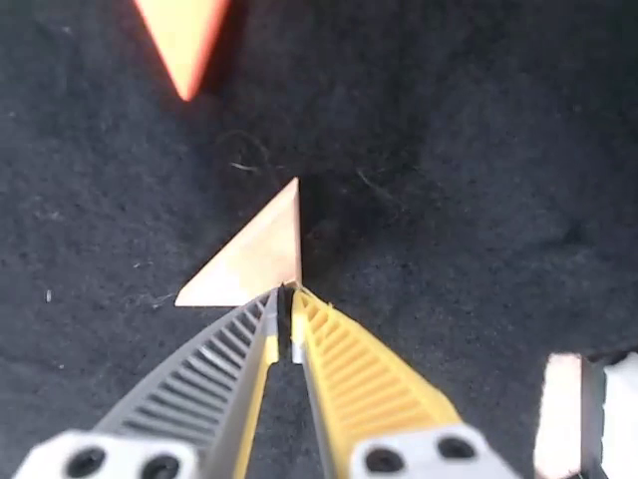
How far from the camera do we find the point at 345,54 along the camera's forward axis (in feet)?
0.32

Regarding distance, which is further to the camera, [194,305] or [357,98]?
[194,305]

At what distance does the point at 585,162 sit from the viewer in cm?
10.3

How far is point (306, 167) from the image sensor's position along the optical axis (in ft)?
0.35

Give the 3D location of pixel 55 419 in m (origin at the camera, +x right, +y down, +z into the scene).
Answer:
(-0.088, 0.060, 0.150)

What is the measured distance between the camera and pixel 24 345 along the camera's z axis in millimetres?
137

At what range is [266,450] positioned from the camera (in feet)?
0.49

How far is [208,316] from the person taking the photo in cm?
12.8

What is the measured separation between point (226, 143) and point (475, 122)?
2.24 inches

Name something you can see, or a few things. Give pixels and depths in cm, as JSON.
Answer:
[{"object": "pale triangle", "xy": [253, 261], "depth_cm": 11.7}]

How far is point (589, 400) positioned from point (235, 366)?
10.4 centimetres

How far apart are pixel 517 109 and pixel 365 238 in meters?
0.04

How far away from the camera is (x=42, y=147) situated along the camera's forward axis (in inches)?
4.34

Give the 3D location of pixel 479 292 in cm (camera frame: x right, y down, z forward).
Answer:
(4.3, 1.4, 11.9)

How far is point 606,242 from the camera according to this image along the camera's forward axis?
110 mm

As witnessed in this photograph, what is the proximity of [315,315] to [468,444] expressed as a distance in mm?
48

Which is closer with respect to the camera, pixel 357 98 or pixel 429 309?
pixel 357 98
